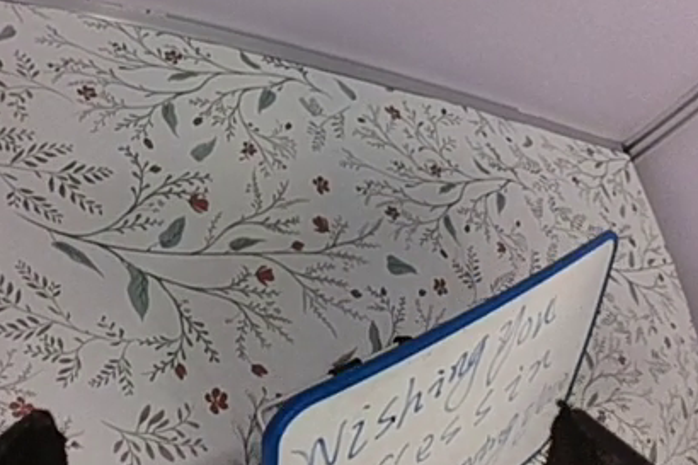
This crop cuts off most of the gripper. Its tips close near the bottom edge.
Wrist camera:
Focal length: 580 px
- Which side of the fingers is the whiteboard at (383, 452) on, and how far over? Reply in plain English.
- I'd say 4 cm to the right.
- How much more must the gripper move forward for its fingers to be level with the whiteboard? Reply in plain English.
- Looks like 11 cm.
